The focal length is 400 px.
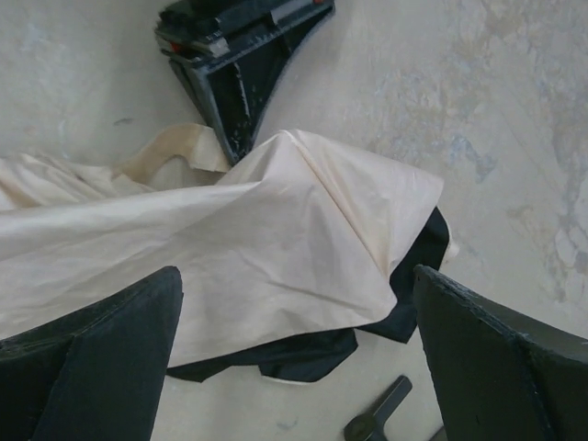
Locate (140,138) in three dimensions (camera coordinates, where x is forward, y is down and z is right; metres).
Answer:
(0.294, -0.060, -0.112)

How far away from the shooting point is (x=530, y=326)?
8.9cm

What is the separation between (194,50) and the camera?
8.73 inches

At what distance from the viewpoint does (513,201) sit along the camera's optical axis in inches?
15.62

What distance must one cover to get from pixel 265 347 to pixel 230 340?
5.7cm

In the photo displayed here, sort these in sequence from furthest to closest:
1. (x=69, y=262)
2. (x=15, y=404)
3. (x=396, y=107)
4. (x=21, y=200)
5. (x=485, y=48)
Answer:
(x=485, y=48), (x=396, y=107), (x=21, y=200), (x=69, y=262), (x=15, y=404)

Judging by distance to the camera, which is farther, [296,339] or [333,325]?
[296,339]

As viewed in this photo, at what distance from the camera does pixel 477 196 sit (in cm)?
38.4

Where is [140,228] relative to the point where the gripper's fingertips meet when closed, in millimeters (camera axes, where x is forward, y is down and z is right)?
(23, -25, -67)

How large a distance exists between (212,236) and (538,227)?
365 mm

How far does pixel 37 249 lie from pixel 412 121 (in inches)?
12.14

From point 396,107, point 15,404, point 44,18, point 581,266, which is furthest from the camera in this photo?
point 581,266

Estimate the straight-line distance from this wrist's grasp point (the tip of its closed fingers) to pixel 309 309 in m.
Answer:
0.092

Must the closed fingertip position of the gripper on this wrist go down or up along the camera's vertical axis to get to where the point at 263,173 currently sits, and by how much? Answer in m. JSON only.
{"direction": "up", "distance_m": 0.050}

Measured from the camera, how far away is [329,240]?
0.220 meters

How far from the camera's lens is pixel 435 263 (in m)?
0.290

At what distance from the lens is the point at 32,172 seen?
19.9cm

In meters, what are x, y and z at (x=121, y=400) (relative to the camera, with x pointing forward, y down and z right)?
(0.097, 0.044, -0.042)

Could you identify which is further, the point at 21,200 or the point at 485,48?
the point at 485,48

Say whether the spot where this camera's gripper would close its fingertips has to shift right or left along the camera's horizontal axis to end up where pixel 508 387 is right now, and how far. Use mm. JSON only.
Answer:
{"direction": "right", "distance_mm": 42}

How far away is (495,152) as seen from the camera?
389 millimetres

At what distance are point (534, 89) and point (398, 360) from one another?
0.306 metres

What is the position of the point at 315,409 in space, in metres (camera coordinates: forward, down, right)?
(0.336, 0.161, 0.019)

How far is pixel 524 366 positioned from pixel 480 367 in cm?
2.0

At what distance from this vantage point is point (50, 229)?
158 mm

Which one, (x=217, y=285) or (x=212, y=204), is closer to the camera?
(x=212, y=204)

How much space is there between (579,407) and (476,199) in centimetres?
35.5
